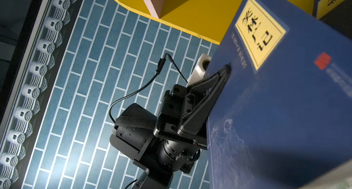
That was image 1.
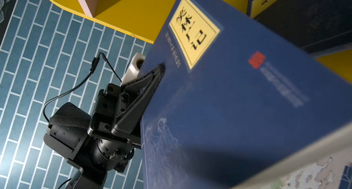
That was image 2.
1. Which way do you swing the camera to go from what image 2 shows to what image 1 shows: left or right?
Left
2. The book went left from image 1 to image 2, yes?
Yes
